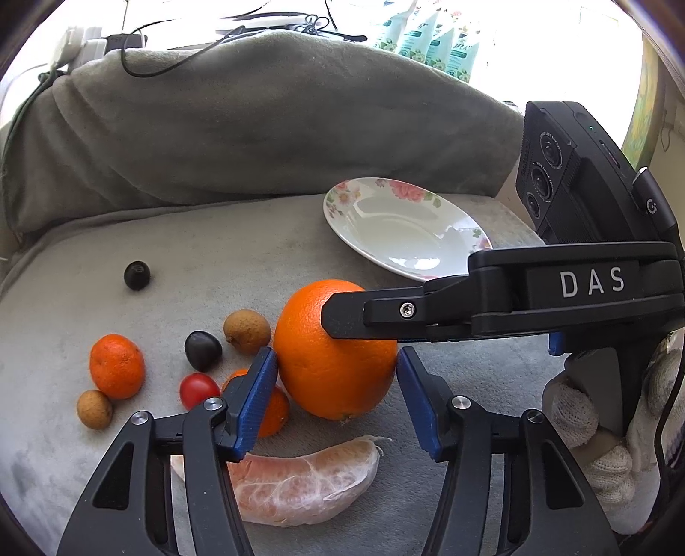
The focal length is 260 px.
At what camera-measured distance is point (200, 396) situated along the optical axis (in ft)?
0.380

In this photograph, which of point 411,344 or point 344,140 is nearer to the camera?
point 411,344

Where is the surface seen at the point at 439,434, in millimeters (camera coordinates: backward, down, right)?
(-65, 45, 30)

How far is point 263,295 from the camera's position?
192mm

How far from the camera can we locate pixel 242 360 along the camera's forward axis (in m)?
0.154

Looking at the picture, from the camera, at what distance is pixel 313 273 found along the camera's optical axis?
0.217 metres

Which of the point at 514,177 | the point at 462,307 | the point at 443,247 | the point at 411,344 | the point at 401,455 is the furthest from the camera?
the point at 514,177

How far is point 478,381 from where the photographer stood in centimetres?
16.3

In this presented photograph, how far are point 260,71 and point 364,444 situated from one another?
29.7 cm

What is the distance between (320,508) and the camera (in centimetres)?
8.1

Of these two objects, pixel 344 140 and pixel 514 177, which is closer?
pixel 344 140

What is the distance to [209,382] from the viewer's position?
0.405 feet

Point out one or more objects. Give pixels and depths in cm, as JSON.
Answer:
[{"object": "grey blanket", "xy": [214, 265], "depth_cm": 20.4}, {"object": "big orange", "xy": [336, 355], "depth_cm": 10.6}]

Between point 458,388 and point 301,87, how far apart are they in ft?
0.950

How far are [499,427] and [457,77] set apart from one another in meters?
0.635

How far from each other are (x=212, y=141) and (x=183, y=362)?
205mm

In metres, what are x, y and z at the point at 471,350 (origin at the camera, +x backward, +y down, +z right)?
(-0.185, 0.052, 0.105)

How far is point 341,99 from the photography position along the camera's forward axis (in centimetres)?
22.7
